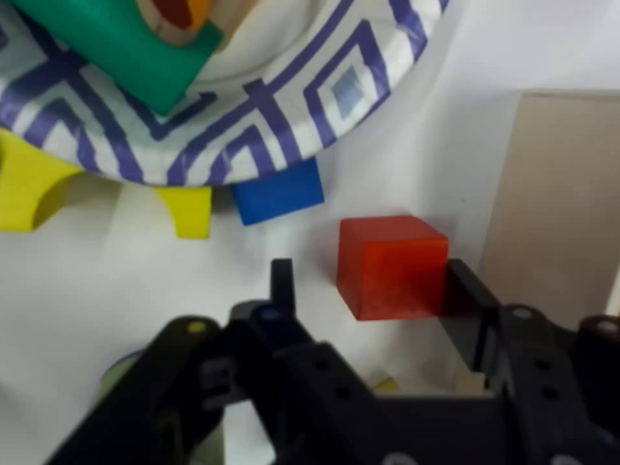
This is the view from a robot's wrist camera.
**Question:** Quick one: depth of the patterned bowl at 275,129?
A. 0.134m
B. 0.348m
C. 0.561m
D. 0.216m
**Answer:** A. 0.134m

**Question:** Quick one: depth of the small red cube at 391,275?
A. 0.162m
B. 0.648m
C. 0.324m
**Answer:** A. 0.162m

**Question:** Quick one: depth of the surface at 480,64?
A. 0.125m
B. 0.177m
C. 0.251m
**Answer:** B. 0.177m

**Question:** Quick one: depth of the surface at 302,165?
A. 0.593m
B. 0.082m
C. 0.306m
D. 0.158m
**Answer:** D. 0.158m

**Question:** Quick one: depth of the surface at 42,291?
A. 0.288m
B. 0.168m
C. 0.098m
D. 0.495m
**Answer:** B. 0.168m

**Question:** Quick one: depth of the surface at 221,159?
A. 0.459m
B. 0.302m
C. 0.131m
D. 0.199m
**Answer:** C. 0.131m

